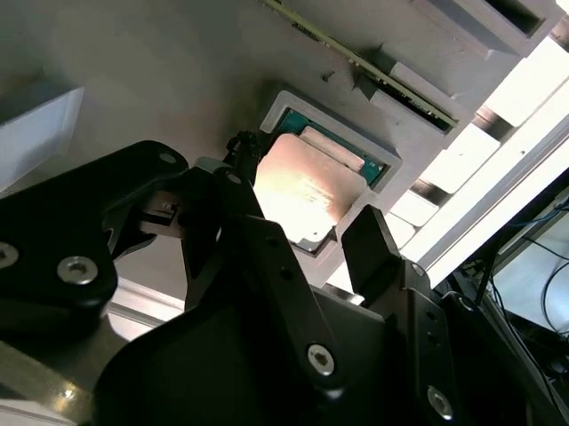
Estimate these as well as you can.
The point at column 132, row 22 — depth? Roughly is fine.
Roughly 13 centimetres.

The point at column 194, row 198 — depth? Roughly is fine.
Roughly 11 centimetres.

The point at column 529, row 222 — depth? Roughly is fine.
Roughly 92 centimetres.

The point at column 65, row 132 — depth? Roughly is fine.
Roughly 15 centimetres.

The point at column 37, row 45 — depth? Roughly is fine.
Roughly 13 centimetres.

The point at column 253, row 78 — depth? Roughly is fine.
Roughly 14 centimetres.

